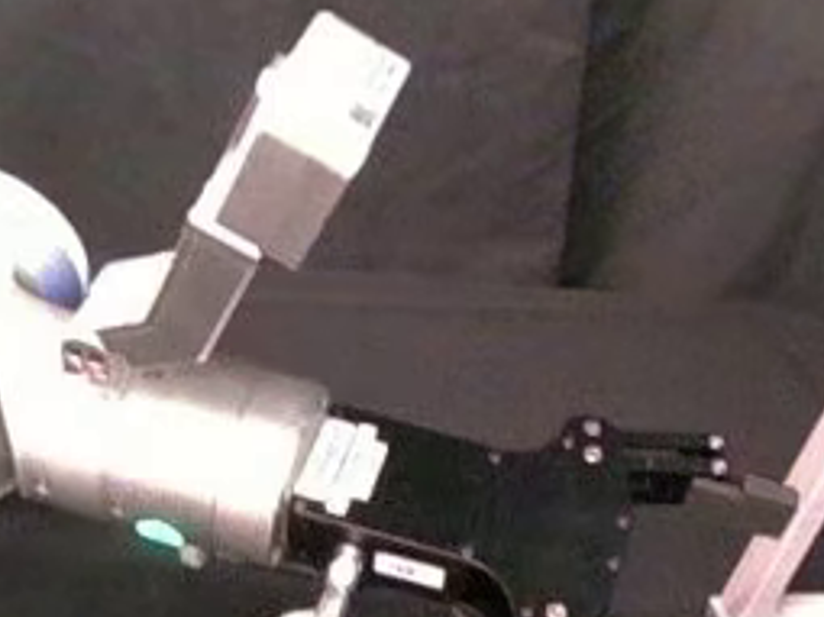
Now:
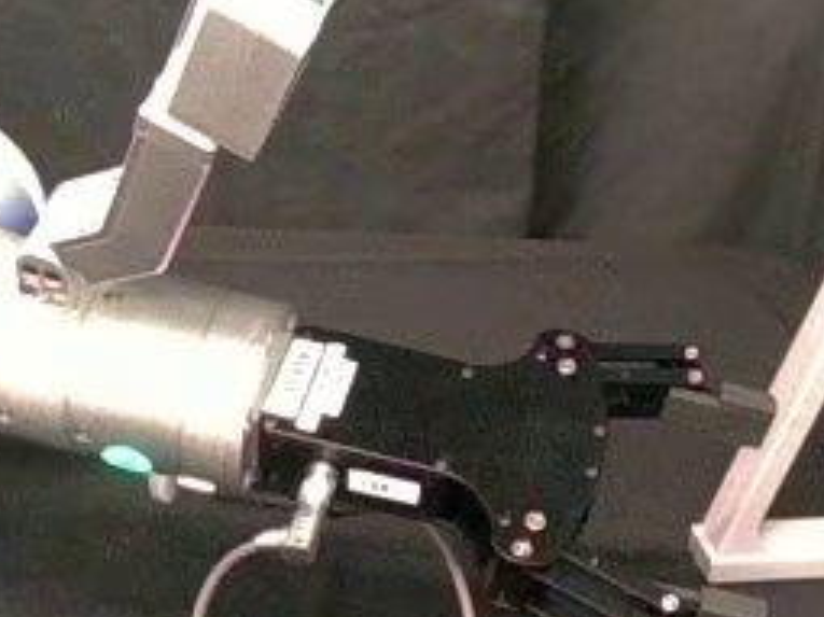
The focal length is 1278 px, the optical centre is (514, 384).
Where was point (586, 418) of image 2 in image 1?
[610, 510]
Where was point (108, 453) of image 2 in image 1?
[141, 526]
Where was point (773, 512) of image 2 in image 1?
[793, 586]
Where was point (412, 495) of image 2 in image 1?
[436, 580]
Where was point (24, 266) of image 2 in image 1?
[69, 348]
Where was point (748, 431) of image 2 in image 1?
[768, 521]
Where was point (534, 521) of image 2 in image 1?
[555, 613]
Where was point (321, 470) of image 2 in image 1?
[348, 552]
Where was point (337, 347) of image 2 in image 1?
[369, 428]
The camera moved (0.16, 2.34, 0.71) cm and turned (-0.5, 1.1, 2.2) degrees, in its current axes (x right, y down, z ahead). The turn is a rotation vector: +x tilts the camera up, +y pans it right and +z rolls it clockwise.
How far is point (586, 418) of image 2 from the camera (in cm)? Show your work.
Same point in image 1: (610, 510)
Lens distortion: small
Corrected for the turn = (610, 510) rotated by (0.5, -1.1, -2.2) degrees = (590, 495)
Shift in y = 495 - 418 = 77 px
Pixels from centre = 495 - 384 = 111 px
Depth = (focal length · move down - pixels from centre · move ahead) / shift = (1278 · 2.34 - 111 · 0.71) / 77 = (2990.52 - 78.81) / 77 = 2911.71 / 77 = 37.8 cm
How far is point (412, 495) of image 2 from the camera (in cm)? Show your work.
Same point in image 1: (436, 580)
Lens distortion: small
Corrected for the turn = (436, 580) rotated by (0.5, -1.1, -2.2) degrees = (419, 572)
Shift in y = 572 - 495 = 77 px
Pixels from centre = 572 - 384 = 188 px
Depth = (focal length · move down - pixels from centre · move ahead) / shift = (1278 · 2.34 - 188 · 0.71) / 77 = (2990.52 - 133.48) / 77 = 2857.04 / 77 = 37.1 cm
